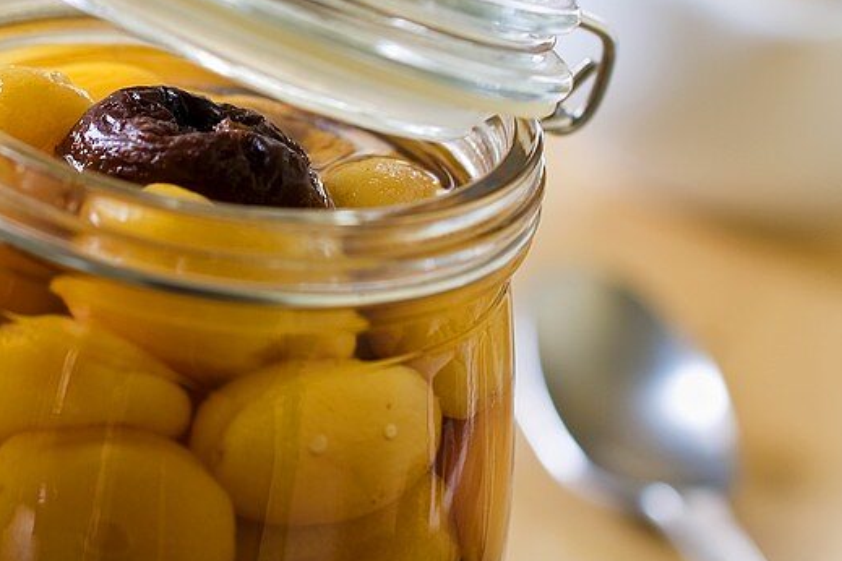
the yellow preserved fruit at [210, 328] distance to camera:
35.1 cm
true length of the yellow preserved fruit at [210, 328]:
3.7 cm
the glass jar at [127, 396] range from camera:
35.0 cm
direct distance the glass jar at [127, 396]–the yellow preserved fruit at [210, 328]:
1.3 cm
